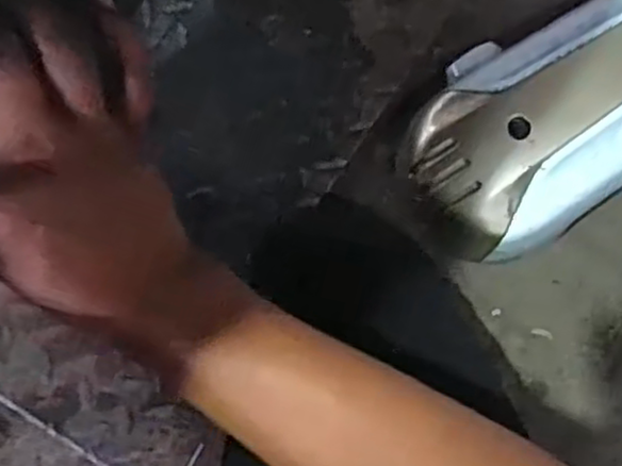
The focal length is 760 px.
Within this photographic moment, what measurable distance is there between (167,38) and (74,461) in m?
0.398

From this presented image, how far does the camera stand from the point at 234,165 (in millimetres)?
745

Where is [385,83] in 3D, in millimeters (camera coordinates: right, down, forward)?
(73, -145, 733)

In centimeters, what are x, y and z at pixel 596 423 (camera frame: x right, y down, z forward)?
(27.1, 18.4, 68.7)

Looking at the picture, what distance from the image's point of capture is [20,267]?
34.3 centimetres

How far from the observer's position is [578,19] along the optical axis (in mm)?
652

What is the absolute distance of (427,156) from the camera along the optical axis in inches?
25.74

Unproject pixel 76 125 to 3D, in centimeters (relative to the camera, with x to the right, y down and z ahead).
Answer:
(-9.5, -4.5, 34.3)

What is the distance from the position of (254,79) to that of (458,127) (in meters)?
0.217

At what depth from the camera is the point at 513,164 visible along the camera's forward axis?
24.94 inches

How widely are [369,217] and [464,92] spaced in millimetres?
145

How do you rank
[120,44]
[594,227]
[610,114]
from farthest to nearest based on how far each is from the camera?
[594,227] > [610,114] > [120,44]

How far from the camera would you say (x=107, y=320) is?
36.2 cm

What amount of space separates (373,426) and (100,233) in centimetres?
14.5

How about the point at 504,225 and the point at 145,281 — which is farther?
the point at 504,225

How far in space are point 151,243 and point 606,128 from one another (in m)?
0.435

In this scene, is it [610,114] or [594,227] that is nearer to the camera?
[610,114]

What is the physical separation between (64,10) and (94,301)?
0.123m

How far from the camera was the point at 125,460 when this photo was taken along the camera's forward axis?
710 millimetres

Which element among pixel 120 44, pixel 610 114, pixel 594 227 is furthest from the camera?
pixel 594 227

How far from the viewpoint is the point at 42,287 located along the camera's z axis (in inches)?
13.71

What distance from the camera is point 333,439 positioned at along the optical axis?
1.076ft
